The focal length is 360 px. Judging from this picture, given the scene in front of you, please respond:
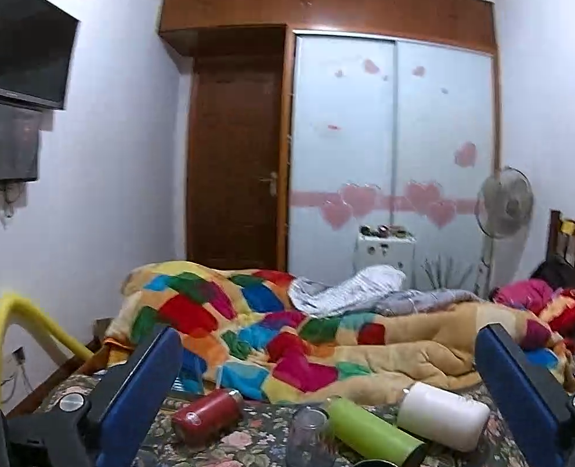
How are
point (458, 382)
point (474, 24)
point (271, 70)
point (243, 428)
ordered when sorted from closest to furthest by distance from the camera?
1. point (243, 428)
2. point (458, 382)
3. point (474, 24)
4. point (271, 70)

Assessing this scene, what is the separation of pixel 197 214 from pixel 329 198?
126.1 cm

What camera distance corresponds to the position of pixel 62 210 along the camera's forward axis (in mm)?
1461

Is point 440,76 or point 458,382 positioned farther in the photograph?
point 440,76

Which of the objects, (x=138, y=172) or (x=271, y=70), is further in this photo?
(x=271, y=70)

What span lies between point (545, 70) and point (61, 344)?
2921mm

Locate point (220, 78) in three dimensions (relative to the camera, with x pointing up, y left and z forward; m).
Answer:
(1.324, 0.607, 2.847)

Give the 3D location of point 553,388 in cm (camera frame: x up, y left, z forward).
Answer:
(-4.0, -6.5, 6.5)

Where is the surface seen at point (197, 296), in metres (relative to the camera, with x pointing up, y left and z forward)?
(-0.189, 0.272, 1.042)

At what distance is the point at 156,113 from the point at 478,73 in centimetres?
239.4

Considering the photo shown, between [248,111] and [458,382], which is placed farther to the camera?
[248,111]

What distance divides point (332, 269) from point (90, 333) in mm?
1593

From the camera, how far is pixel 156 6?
2.113 m

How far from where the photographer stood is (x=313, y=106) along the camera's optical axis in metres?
2.263

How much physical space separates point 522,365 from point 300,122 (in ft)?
7.687

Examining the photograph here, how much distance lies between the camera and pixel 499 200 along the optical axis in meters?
1.730

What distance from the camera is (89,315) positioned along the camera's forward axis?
1.689 meters

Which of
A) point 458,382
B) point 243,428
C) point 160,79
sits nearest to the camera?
point 243,428

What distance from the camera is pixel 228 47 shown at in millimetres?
2594

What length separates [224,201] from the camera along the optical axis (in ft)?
9.819

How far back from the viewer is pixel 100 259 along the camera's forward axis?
1.827 meters

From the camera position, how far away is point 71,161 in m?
1.511

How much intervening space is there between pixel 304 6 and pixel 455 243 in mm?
1976
